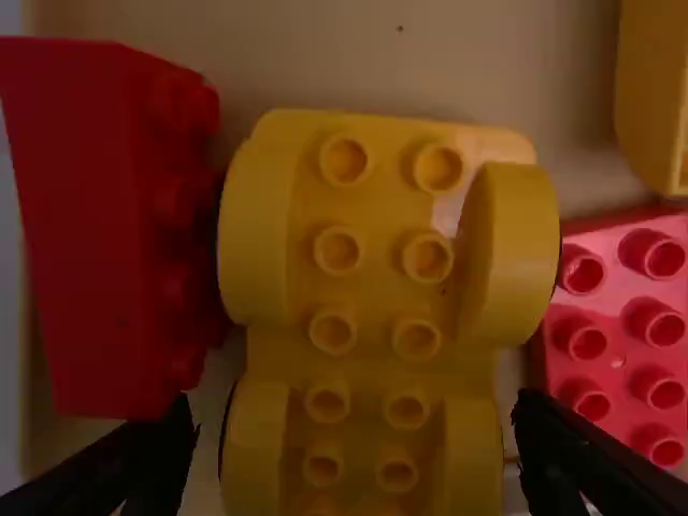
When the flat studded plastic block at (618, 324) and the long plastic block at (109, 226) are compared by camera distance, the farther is the flat studded plastic block.
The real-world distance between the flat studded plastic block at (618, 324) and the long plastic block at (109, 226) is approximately 10.3 centimeters.
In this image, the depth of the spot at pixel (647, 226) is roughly 8.6 centimeters.
